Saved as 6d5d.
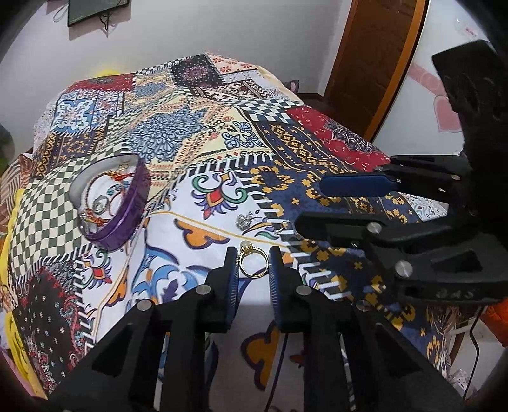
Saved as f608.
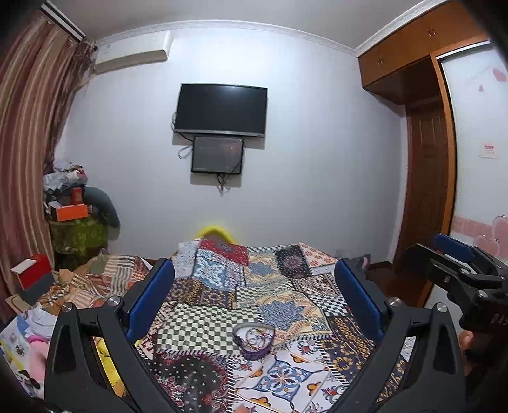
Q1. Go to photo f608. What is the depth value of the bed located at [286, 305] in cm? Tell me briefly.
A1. The bed located at [286, 305] sits about 52 cm away.

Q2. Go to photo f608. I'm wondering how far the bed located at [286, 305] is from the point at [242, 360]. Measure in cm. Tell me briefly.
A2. Straight line: 23 cm.

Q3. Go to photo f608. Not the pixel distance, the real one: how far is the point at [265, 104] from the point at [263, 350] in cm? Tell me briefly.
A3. Straight line: 158 cm.

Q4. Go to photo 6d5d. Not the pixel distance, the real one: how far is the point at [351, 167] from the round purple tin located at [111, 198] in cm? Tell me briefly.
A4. The distance is about 28 cm.

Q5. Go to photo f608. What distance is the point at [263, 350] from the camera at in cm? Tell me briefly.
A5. That's 33 cm.

